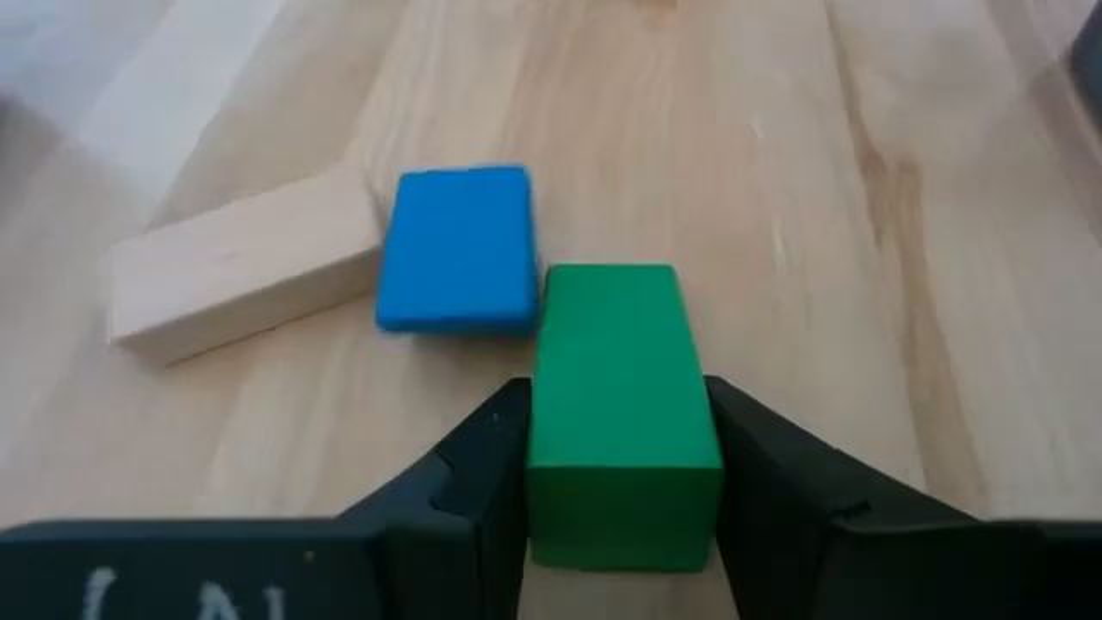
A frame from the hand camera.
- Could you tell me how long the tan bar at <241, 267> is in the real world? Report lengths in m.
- ~0.060 m
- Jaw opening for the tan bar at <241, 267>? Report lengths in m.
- ~0.031 m
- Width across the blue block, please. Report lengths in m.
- ~0.031 m
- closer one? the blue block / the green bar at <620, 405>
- the green bar
